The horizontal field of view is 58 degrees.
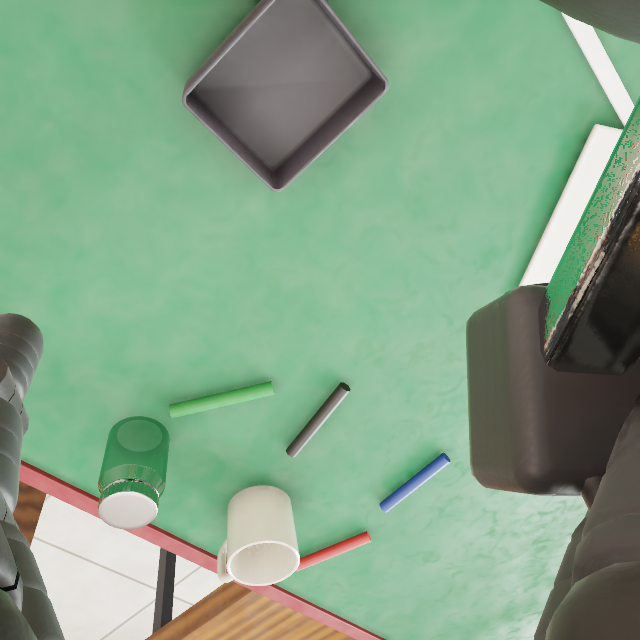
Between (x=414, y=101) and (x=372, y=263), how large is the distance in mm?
165

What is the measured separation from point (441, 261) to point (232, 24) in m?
0.307

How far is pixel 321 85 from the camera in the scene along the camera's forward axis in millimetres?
501

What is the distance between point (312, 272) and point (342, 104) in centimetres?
17.1

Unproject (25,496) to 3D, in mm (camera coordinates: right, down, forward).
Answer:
(-511, 306, 1008)

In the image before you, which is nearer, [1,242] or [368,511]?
[1,242]

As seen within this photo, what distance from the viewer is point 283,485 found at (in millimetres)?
775

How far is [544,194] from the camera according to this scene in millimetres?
594

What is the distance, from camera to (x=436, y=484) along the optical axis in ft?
2.692

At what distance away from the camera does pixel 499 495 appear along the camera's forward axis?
2.806ft

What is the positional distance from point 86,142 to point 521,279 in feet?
1.514

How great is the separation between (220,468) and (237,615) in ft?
2.706

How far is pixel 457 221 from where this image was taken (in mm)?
596

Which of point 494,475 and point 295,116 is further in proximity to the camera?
point 295,116

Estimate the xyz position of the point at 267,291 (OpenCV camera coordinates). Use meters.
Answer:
(-0.055, -0.030, 0.609)

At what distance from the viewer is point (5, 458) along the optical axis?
0.354 feet

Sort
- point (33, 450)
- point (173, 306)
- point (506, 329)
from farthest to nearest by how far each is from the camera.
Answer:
1. point (33, 450)
2. point (173, 306)
3. point (506, 329)

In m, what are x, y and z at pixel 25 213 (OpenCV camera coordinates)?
(-0.268, -0.097, 0.527)

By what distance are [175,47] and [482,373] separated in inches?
18.73

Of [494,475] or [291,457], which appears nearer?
[494,475]

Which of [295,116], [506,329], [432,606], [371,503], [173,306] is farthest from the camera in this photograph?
[432,606]

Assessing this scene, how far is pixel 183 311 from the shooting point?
0.607 meters

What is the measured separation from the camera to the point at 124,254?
1.847 ft
